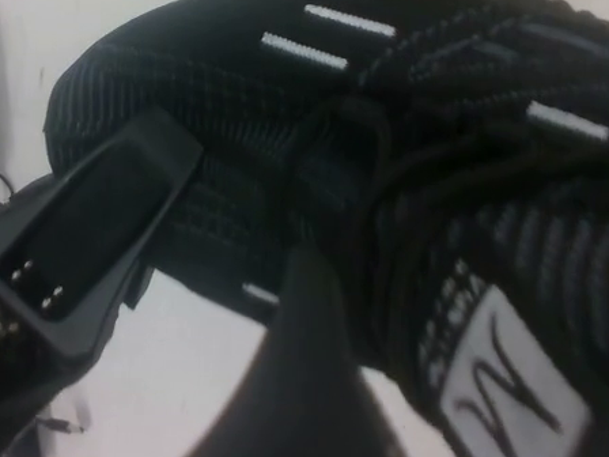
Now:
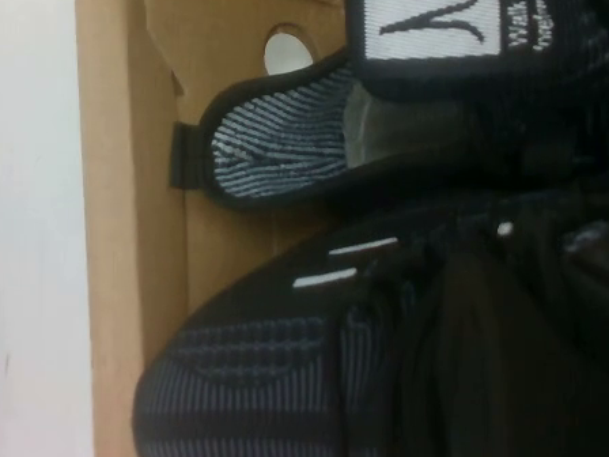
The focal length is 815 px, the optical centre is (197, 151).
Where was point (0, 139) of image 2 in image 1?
out of view
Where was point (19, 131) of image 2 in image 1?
out of view
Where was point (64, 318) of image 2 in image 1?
[101, 8]
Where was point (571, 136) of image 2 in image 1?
out of view
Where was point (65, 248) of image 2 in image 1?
out of view
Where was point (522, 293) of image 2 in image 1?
on the gripper
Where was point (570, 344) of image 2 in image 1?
on the gripper
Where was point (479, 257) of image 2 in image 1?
on the gripper
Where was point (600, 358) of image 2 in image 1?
on the gripper
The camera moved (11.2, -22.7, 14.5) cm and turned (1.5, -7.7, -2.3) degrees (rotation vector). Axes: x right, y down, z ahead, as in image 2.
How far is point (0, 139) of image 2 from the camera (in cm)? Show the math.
Match in image 1: out of view, so can't triangulate
Estimated depth ≈ 70.8 cm
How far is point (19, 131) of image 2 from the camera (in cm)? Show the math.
Match in image 1: out of view, so can't triangulate
Estimated depth ≈ 67.3 cm
